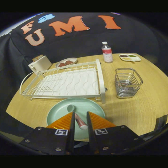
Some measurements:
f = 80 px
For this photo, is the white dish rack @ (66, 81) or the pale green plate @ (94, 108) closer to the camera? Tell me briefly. the pale green plate
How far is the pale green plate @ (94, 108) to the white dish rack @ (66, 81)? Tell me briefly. Straight line: 27.8 centimeters.
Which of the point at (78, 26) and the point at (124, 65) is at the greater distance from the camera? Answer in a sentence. The point at (78, 26) is further.
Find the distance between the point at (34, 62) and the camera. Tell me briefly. Looks like 60.6 centimeters.
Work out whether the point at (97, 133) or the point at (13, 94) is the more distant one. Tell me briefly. Looks like the point at (13, 94).
